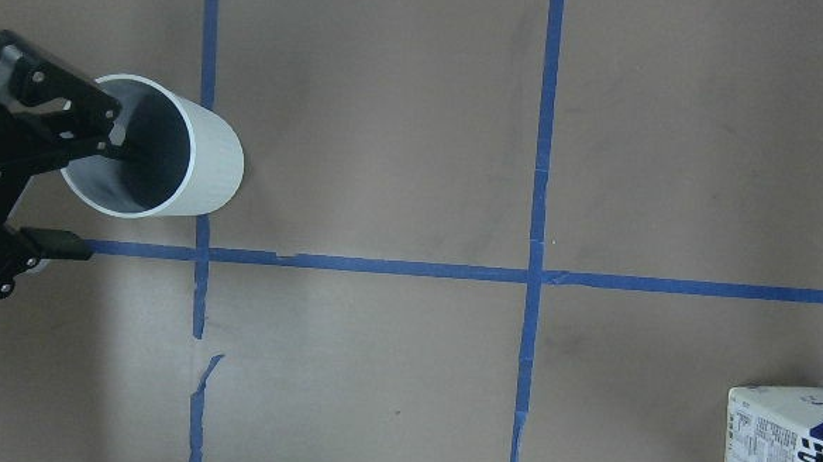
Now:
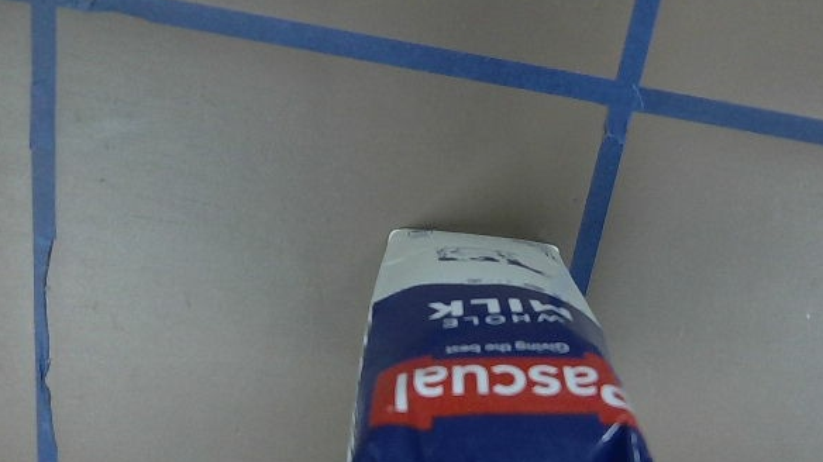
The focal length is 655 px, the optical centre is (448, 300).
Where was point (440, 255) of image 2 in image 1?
[809, 401]
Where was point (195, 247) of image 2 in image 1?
[611, 409]
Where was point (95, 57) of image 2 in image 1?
[560, 308]
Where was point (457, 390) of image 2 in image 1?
out of view
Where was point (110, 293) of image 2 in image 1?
[558, 442]
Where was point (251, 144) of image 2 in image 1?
[647, 347]
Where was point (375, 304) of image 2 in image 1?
[813, 429]
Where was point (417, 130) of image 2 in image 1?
[743, 330]
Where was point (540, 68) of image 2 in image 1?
[811, 290]
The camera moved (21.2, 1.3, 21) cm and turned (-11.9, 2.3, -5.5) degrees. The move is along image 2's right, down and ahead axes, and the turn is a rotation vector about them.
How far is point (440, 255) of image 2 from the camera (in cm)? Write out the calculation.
In image 1: (809, 401)
Lens distortion: small
Without the rotation = (809, 401) rotated by (11.9, -2.3, 5.5) degrees = (766, 295)
Disparity in x = 766 - 440 = 326 px
Pixels from centre = 766 - 448 = 318 px
Depth = (focal length × move right - pixels from centre × move ahead) / disparity = (655 × 21.2 - 318 × 21) / 326 = (13886 - 6678) / 326 = 7208 / 326 = 22.1 cm
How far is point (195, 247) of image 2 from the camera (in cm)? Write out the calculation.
In image 1: (611, 409)
Lens distortion: small
Without the rotation = (611, 409) rotated by (11.9, -2.3, 5.5) degrees = (577, 285)
Disparity in x = 577 - 195 = 382 px
Pixels from centre = 577 - 448 = 129 px
Depth = (focal length × move right - pixels from centre × move ahead) / disparity = (655 × 21.2 - 129 × 21) / 382 = (13886 - 2709) / 382 = 11177 / 382 = 29.3 cm
